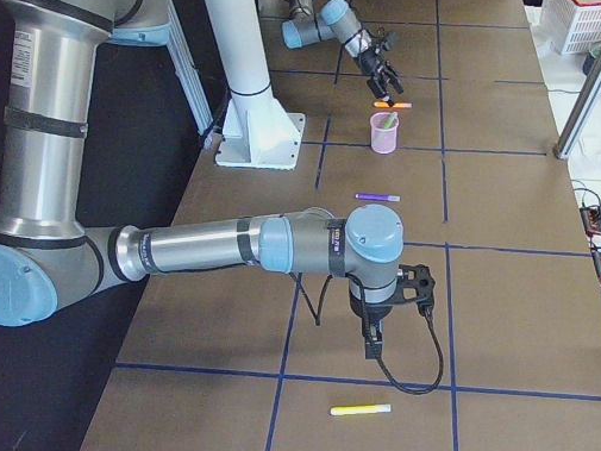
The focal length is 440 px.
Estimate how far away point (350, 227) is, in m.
0.567
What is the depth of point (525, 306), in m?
1.127
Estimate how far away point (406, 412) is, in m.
0.977
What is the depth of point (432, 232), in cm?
126.8
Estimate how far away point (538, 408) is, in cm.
98.2
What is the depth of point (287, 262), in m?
0.590
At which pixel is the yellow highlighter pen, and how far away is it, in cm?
(348, 408), 97.1 cm
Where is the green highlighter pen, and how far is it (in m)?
(392, 118), 1.421 m
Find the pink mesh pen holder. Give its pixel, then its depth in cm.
(383, 130), 138.2 cm
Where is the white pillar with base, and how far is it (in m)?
(258, 132), 1.383 m
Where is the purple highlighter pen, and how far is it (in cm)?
(389, 198), 133.9 cm
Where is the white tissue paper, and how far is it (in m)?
(589, 144), 1.623 m
